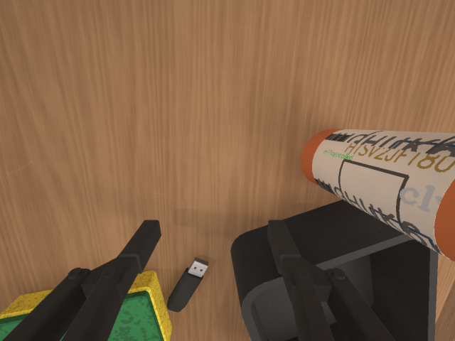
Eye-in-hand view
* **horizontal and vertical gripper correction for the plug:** Left by 2cm, down by 6cm
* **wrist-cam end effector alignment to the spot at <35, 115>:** Left by 11cm, up by 7cm
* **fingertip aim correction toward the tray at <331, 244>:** Right by 7cm, down by 0cm
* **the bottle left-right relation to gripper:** Right
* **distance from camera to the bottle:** 7cm
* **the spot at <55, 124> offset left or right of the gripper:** Left by 10cm
